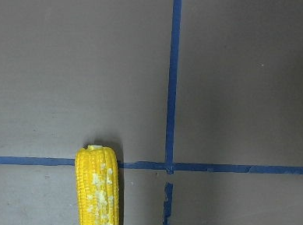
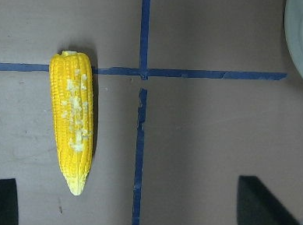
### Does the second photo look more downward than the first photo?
yes

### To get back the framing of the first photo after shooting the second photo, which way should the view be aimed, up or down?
up

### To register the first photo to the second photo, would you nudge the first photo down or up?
up

